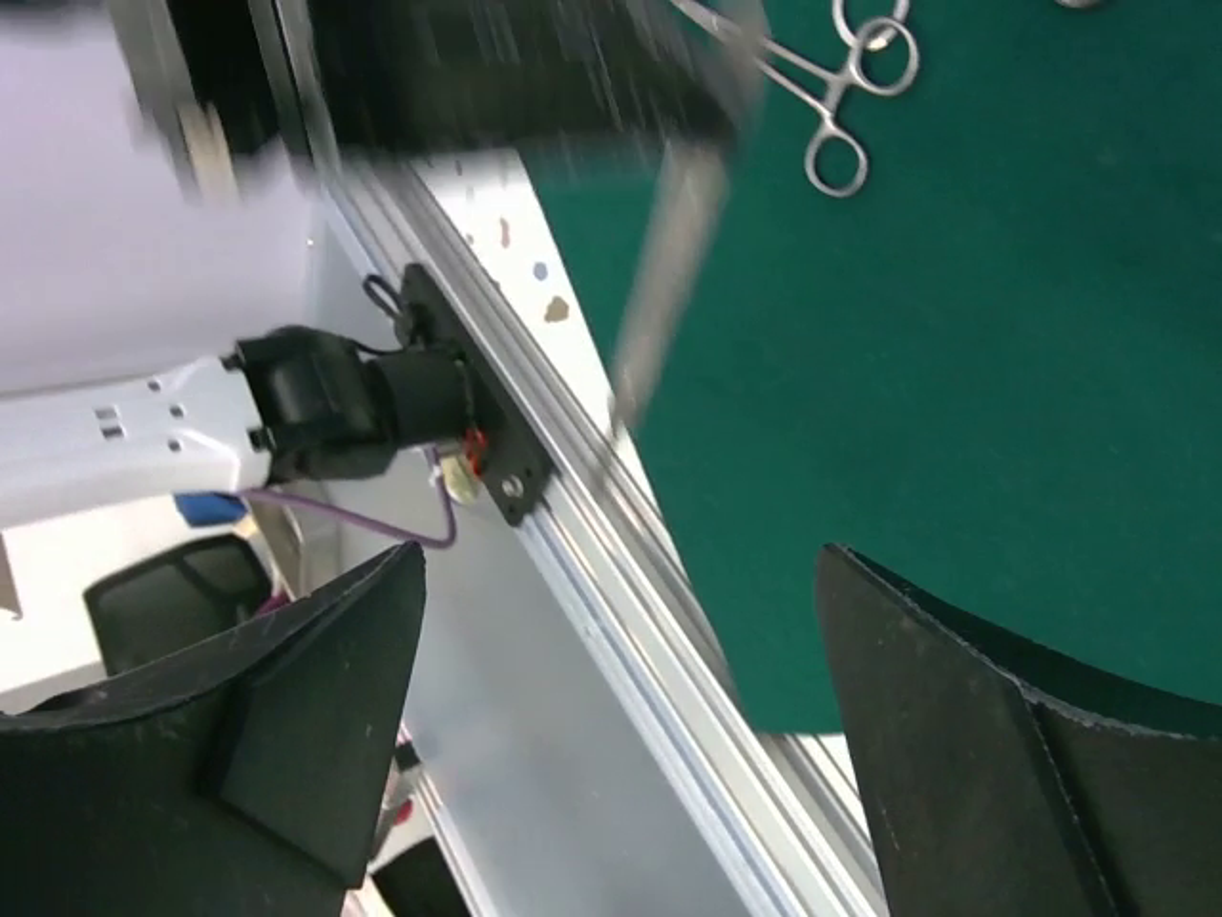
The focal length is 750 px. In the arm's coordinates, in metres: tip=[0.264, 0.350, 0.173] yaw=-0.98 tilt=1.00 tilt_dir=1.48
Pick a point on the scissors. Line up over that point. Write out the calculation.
Scissors: pixel (875, 33)
Spot straight below the gripper: (992, 427)
Gap right in the image ≈ -0.054 m
Gap up in the image ≈ 0.123 m
Image right, in the arm's axes = (cos(yaw), sin(yaw)) = (cos(-0.98), sin(-0.98)) = (0.557, -0.830)
Image up, in the arm's axes = (-sin(yaw), cos(yaw)) = (0.830, 0.557)
Move = gap right * image right + gap up * image up = -0.054 * (0.557, -0.830) + 0.123 * (0.830, 0.557) = (0.072, 0.113) m
Goal = tip + move = (0.264, 0.350) + (0.072, 0.113) = (0.336, 0.463) m
Distance to move = sqrt(0.072^2 + 0.113^2) = 0.134 m
Lined up before moving (within 0.02 m)? 0.134 >= 0.02, so no
